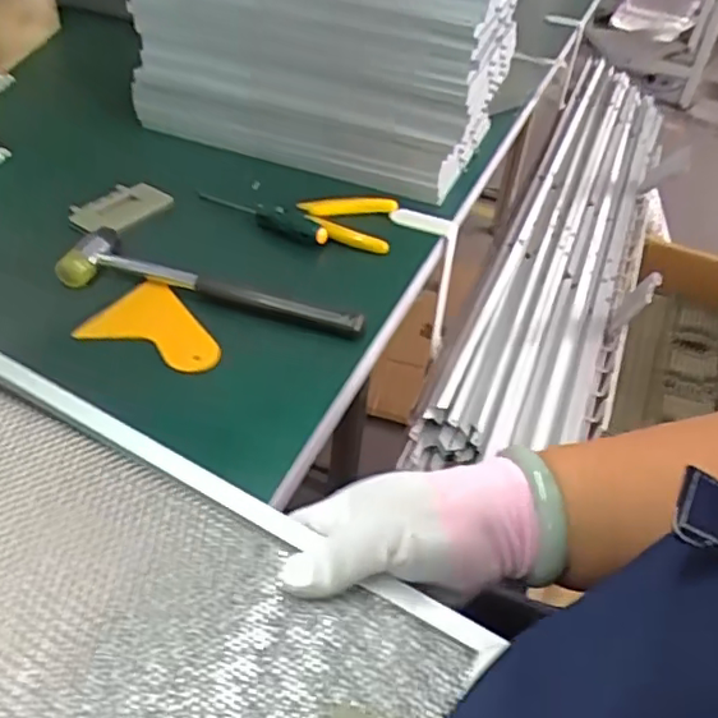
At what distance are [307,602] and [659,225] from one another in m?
1.01

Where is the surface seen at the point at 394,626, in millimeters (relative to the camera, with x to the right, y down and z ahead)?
(16, 124, 329)

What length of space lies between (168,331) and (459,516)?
0.28 meters

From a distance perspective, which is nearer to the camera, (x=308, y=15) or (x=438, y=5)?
(x=438, y=5)

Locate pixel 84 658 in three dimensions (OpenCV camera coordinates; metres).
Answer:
(-0.126, 0.138, 0.327)

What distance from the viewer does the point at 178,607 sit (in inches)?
13.44

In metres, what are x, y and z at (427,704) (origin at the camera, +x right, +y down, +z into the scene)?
(0.029, 0.149, 0.306)

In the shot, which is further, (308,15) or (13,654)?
(308,15)

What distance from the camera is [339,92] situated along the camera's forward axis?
655 millimetres

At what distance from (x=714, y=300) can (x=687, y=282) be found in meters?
0.05

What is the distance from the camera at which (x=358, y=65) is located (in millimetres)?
632

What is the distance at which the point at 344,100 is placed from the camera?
657 mm

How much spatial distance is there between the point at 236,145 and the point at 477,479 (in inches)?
20.11

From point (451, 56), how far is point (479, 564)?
433 millimetres

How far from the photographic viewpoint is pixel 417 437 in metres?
0.67

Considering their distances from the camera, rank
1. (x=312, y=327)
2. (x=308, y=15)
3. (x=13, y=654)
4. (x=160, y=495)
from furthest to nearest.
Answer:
(x=308, y=15)
(x=312, y=327)
(x=160, y=495)
(x=13, y=654)

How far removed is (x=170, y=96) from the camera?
0.73 meters

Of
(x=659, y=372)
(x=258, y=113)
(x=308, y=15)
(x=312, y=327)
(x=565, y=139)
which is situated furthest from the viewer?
(x=565, y=139)

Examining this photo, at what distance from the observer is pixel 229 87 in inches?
27.63

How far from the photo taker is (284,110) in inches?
27.09

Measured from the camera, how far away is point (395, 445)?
1409 mm

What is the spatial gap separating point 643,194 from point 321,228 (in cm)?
68.7

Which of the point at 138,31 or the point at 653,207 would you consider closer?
the point at 138,31
